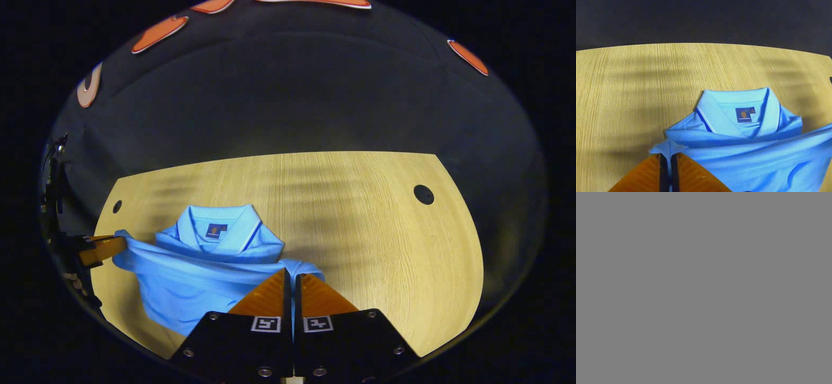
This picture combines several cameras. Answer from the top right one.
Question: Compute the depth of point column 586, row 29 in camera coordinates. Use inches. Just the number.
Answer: 9.0

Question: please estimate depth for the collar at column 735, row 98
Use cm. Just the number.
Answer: 29.9

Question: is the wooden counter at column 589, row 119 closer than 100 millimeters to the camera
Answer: No

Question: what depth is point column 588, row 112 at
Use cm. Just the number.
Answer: 22.4

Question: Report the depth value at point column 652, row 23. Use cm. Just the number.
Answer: 27.0

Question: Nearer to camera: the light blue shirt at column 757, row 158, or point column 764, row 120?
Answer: light blue shirt at column 757, row 158

